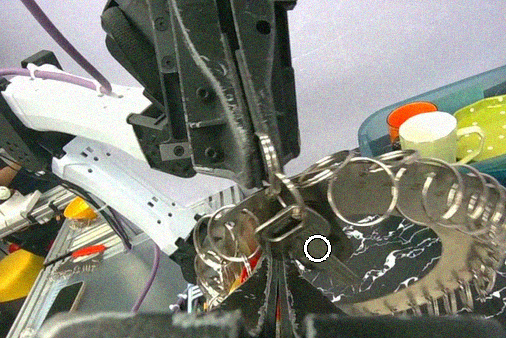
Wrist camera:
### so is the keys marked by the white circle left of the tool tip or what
No

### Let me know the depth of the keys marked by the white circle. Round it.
13 cm

